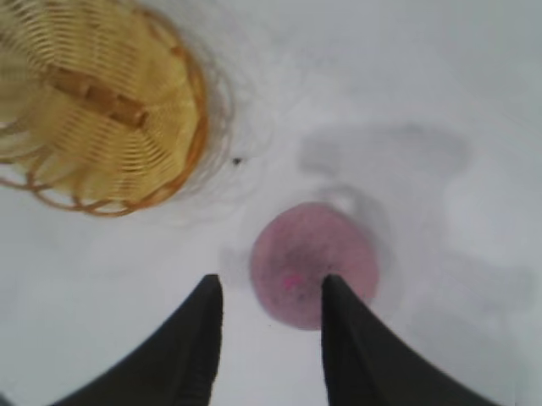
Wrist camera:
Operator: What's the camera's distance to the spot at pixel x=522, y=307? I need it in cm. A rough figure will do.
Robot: 22 centimetres.
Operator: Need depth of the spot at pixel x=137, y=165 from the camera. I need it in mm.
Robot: 251 millimetres.
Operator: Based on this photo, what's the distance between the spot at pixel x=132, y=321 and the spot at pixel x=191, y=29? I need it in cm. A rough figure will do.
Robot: 18 centimetres.
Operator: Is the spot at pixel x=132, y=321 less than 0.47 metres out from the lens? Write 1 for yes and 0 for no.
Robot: 1
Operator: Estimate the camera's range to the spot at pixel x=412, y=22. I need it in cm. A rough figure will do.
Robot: 22 centimetres.
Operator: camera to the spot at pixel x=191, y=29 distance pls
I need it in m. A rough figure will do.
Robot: 0.25 metres.
